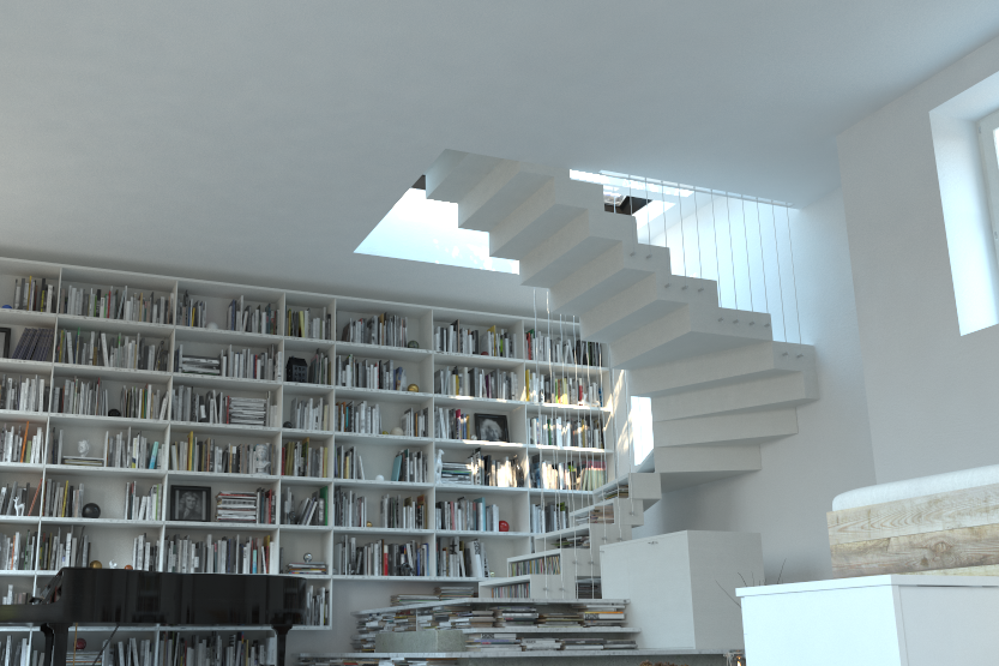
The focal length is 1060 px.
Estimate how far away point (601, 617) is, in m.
6.663
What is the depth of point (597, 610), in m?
6.675
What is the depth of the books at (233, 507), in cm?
806.5
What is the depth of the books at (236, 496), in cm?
808.7
